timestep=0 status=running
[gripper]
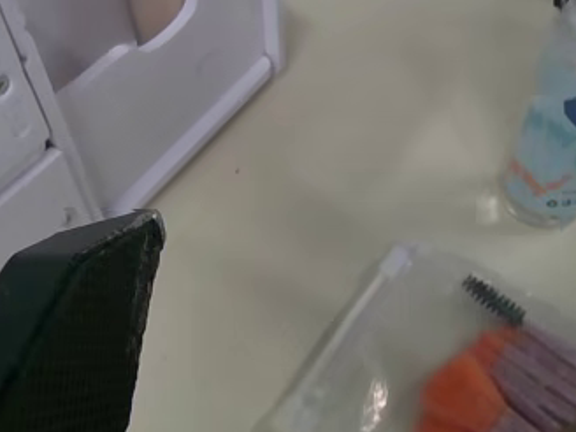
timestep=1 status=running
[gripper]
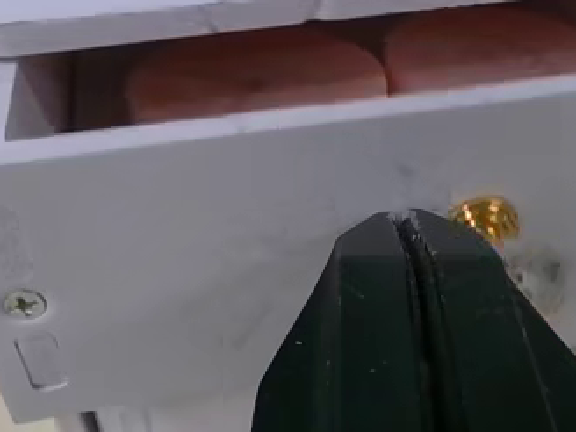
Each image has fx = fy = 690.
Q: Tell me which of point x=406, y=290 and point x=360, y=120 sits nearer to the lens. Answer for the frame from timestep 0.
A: That's point x=406, y=290.
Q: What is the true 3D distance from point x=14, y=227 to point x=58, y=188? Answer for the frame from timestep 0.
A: roughly 0.017 m
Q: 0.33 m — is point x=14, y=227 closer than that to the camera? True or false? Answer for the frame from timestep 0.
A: True.
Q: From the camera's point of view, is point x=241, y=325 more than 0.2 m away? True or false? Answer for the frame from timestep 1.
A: False.
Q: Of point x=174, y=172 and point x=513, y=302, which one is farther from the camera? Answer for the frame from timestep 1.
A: Looks like point x=174, y=172.
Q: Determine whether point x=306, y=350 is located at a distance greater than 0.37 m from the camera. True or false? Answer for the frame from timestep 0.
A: False.
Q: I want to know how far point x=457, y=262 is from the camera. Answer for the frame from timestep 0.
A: Estimated at 0.253 m.
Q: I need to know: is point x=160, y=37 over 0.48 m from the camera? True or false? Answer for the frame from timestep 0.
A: False.
